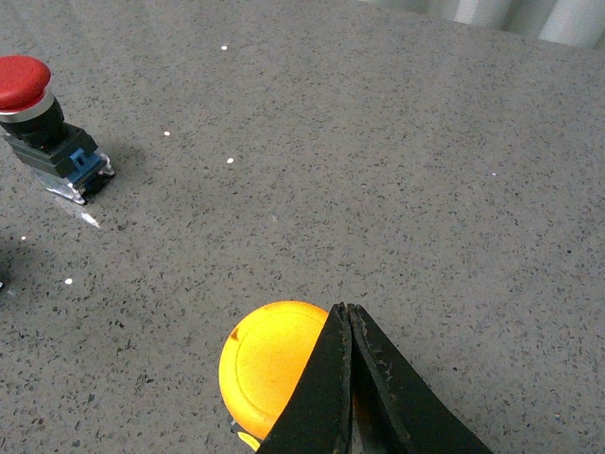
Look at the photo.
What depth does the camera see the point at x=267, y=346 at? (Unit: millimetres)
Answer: 103 mm
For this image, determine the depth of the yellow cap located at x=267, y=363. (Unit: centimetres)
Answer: 10.0 cm
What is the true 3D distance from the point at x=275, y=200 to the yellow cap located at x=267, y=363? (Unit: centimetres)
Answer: 14.4 cm
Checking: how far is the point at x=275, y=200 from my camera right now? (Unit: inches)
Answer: 9.2 in
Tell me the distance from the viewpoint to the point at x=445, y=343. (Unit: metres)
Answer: 0.181 m
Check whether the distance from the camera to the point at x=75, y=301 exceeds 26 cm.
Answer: no
